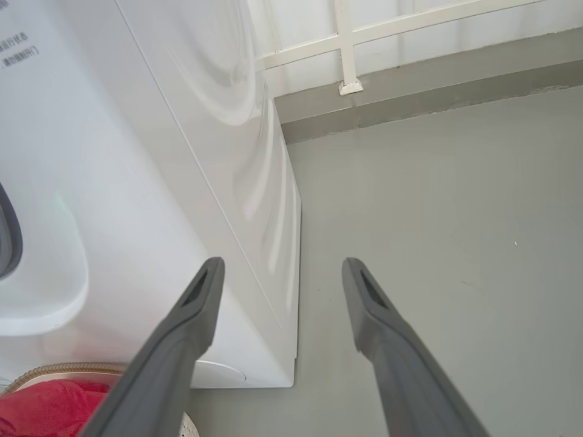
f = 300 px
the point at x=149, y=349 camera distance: 65 mm.
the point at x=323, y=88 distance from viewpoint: 1121 mm.
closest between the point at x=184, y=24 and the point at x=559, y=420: The point at x=184, y=24.
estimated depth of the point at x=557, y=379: 353 mm.
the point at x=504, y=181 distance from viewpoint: 650 mm.
